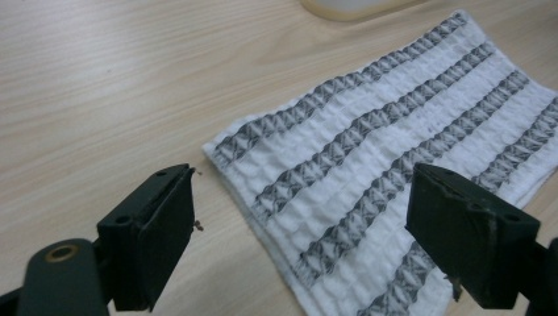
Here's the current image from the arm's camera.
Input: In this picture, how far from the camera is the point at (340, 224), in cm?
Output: I'd estimate 14.8 cm.
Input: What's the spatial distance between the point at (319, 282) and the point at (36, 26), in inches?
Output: It comes to 10.3 in.
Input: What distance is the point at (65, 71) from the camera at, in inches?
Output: Somewhere near 7.3 in.
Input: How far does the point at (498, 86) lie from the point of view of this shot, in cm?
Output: 23.1 cm or so.
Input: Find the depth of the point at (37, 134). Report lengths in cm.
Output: 15.6 cm or so.
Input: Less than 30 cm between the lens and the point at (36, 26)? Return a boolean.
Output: True
